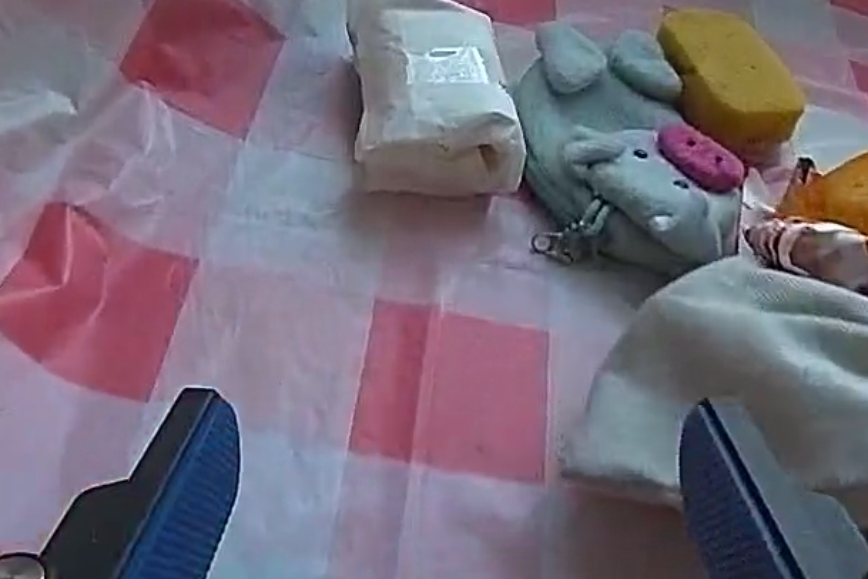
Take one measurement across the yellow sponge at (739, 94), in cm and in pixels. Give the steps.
Actual size ~ 7.4 cm
Endpoints: (663, 18), (786, 141)
Size in the image = sqrt((786 - 663)**2 + (141 - 18)**2) = 174 px
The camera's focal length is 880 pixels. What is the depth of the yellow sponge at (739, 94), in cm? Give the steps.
Depth = focal length * actual size / size in the image = 880 * 7.4 / 174 = 37.4 cm
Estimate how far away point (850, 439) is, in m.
0.186
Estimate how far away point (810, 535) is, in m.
0.082
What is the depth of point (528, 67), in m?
0.372
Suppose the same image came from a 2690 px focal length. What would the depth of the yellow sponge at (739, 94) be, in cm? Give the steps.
Depth = focal length * actual size / size in the image = 2690 * 7.4 / 174 = 114.4 cm
